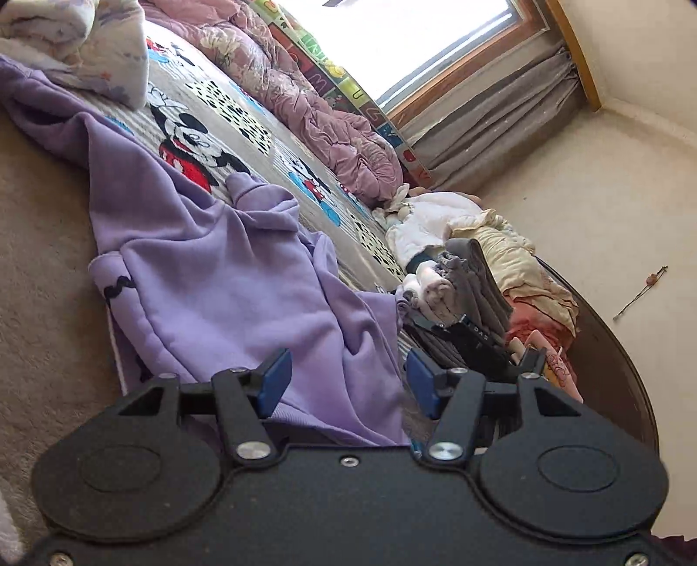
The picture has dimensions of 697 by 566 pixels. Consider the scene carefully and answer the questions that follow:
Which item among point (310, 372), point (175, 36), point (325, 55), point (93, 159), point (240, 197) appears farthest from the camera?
point (325, 55)

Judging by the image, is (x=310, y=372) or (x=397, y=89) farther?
(x=397, y=89)

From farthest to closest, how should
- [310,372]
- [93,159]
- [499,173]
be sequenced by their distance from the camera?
1. [499,173]
2. [310,372]
3. [93,159]

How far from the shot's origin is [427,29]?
1.516 m

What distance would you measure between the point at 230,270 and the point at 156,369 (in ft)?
0.441

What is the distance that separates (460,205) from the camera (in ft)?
4.521

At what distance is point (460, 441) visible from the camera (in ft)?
0.200

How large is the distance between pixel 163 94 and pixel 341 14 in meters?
1.562

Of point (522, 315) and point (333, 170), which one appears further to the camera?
point (333, 170)

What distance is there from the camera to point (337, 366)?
0.259 metres

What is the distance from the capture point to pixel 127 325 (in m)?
0.140

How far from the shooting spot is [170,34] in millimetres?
774

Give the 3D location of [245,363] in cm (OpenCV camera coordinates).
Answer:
(-7.1, 5.6, 20.6)

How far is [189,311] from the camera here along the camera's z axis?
191 mm

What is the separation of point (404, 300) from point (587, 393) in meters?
0.936

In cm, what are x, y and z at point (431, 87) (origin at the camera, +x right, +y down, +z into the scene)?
(49.1, -116.9, 167.3)

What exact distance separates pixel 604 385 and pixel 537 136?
5.776 feet

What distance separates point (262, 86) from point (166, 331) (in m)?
1.352

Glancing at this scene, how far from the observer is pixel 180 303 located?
18.5cm

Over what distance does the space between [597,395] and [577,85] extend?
215.0 cm

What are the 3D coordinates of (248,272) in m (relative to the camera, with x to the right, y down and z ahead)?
(-0.093, -0.007, 0.286)

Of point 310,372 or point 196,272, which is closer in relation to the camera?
point 196,272

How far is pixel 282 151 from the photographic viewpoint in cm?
86.1
